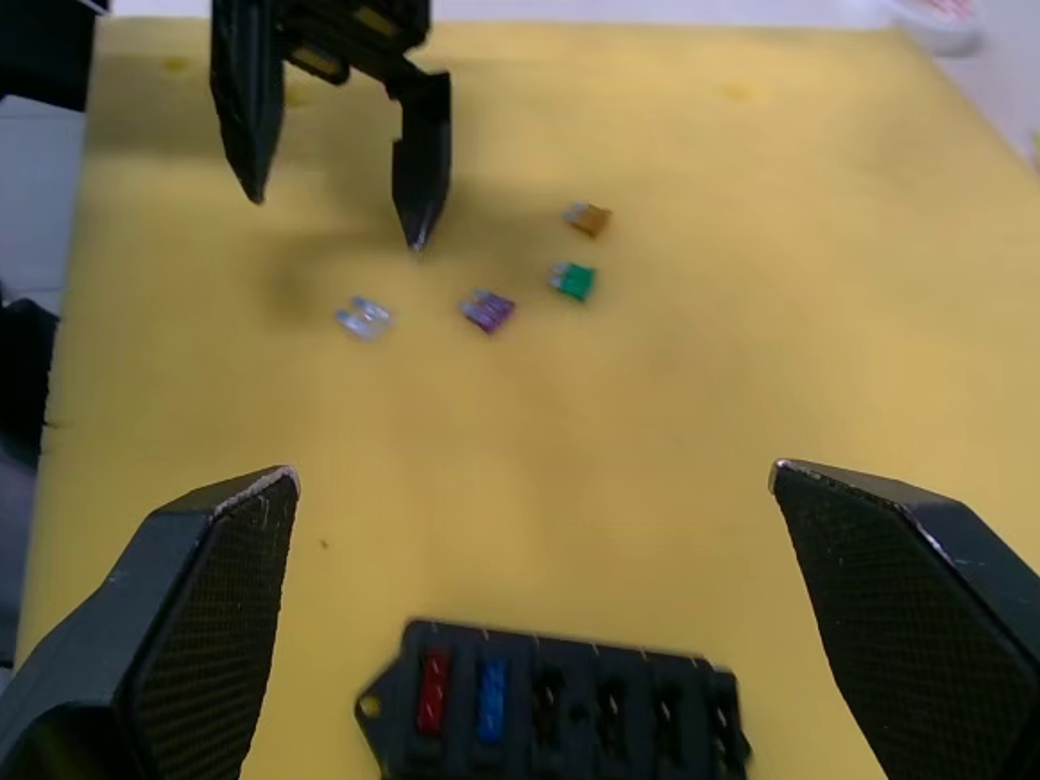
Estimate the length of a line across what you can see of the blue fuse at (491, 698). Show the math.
True size ~ 2.0 cm
Edges: (489, 743), (493, 661)
Size in pixels = sqrt((493 - 489)**2 + (743 - 661)**2) = 82 px
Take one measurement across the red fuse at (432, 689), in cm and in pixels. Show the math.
True size ~ 2.0 cm
Edges: (428, 734), (437, 652)
Size in pixels = sqrt((437 - 428)**2 + (734 - 652)**2) = 82 px
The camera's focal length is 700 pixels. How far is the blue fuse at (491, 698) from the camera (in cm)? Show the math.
Distance from the camera = focal length * true size / size in pixels = 700 * 2.0 / 82 = 17.1 cm
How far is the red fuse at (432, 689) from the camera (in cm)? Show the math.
Distance from the camera = focal length * true size / size in pixels = 700 * 2.0 / 82 = 17.1 cm
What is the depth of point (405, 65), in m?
0.280
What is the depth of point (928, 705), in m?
0.069
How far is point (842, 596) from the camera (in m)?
0.087
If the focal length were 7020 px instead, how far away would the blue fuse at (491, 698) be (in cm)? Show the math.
Distance from the camera = focal length * true size / size in pixels = 7020 * 2.0 / 82 = 171.2 cm
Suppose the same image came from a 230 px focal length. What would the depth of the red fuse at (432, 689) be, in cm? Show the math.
Distance from the camera = focal length * true size / size in pixels = 230 * 2.0 / 82 = 5.6 cm
